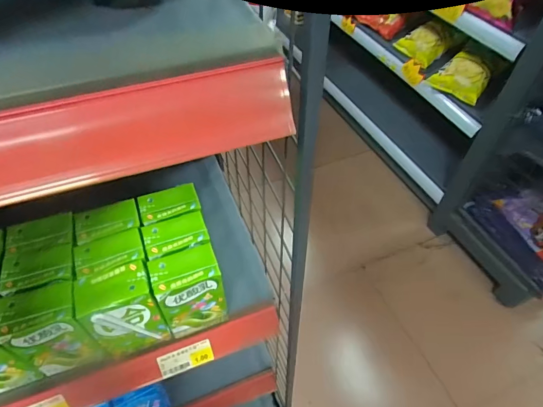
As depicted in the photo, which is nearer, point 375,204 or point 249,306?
point 249,306

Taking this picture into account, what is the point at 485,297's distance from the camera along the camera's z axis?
1.226 meters

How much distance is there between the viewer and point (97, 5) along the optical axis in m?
0.236

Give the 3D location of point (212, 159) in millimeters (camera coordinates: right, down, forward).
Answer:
(-94, -70, 601)

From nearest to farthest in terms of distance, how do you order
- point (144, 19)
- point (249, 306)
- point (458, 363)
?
point (144, 19)
point (249, 306)
point (458, 363)

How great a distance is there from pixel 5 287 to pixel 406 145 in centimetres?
151.3

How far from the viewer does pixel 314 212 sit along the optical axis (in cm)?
204.6

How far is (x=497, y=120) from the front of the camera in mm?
1071

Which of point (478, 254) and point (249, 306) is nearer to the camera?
point (249, 306)

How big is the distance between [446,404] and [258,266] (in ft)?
3.001

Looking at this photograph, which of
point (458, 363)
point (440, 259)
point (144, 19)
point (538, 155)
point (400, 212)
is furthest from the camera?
point (400, 212)

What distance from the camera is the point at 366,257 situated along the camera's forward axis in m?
1.824

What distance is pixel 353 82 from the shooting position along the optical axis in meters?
1.751

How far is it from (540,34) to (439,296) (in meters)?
0.837

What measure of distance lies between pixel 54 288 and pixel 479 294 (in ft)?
4.182

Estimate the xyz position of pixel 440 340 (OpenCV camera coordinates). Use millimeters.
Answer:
(564, 455, 1257)

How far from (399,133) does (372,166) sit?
0.217 m

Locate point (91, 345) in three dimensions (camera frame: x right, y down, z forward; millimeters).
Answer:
(-179, 141, 375)

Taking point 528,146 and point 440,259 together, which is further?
point 440,259

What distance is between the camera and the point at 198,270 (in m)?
0.361

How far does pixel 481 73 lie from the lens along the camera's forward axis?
3.927 feet

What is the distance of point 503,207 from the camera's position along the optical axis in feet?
3.895

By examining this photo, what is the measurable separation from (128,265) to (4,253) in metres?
0.127
